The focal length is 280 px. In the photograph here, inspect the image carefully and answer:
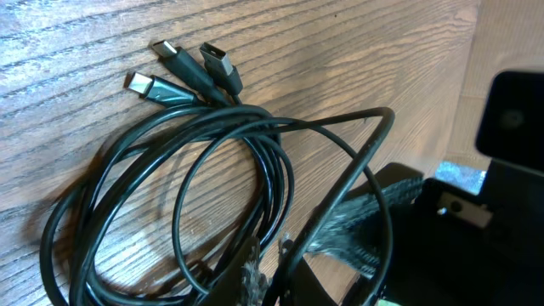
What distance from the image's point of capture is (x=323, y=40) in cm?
21.1

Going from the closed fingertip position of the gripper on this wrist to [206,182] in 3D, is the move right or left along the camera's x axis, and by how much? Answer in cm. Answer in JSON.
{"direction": "left", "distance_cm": 3.8}

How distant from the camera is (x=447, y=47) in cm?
52.3

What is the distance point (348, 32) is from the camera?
0.776 feet

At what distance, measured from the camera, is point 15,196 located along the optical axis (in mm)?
96

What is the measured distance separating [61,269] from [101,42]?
3.68 inches

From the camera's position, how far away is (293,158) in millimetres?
222

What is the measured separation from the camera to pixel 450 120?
75.9 centimetres

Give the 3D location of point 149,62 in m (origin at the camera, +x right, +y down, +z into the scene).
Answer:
(-0.053, -0.039, 0.118)

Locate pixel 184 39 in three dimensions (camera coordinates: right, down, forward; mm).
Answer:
(-41, -53, 127)

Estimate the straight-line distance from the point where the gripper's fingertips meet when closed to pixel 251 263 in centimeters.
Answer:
1.9

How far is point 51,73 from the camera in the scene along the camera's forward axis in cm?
9.4

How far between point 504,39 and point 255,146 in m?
0.810

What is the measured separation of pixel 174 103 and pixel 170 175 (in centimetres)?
3.8

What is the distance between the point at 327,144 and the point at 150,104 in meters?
0.173

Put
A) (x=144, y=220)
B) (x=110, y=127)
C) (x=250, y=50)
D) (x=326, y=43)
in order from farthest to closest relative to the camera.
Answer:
(x=326, y=43) > (x=250, y=50) > (x=144, y=220) > (x=110, y=127)

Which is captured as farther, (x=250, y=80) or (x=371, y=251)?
(x=250, y=80)

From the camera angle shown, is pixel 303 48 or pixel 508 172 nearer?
pixel 508 172

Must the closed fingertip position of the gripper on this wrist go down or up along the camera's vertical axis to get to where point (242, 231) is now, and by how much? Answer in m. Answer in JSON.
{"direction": "down", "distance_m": 0.020}

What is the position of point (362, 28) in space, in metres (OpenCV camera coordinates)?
(0.083, -0.115, 0.253)

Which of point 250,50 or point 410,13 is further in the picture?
point 410,13

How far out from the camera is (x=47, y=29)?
91 mm

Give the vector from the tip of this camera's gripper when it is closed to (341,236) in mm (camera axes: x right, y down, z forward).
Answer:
(32, 3, 28)

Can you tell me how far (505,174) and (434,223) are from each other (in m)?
0.041

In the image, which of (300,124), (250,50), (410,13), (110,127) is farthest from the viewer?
(410,13)

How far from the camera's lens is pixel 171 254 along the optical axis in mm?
154

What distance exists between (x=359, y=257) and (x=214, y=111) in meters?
0.102
